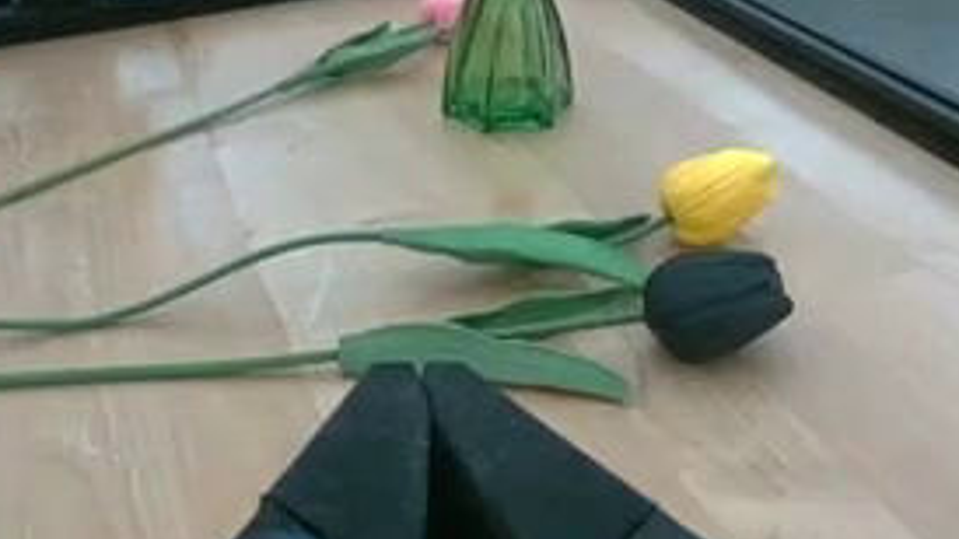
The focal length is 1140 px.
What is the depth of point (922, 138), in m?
0.497
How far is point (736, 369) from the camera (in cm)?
37.3
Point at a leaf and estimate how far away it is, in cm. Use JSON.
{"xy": [575, 379], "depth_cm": 36.8}
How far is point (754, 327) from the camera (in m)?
0.364
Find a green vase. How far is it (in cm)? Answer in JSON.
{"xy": [505, 96], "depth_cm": 54.4}
